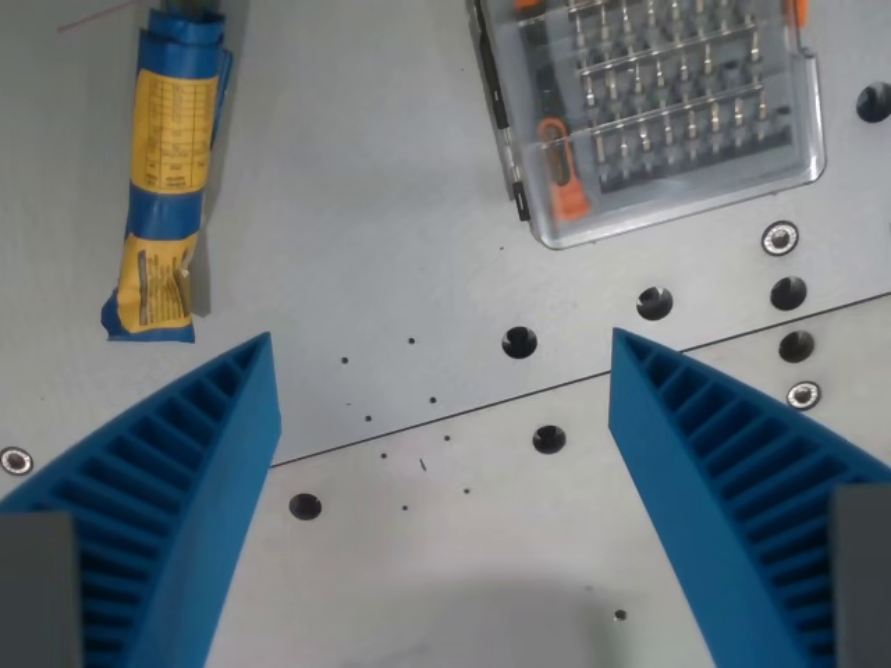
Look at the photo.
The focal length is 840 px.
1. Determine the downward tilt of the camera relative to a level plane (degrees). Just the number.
65
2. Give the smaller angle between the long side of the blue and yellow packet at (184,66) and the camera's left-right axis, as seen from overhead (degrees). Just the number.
77
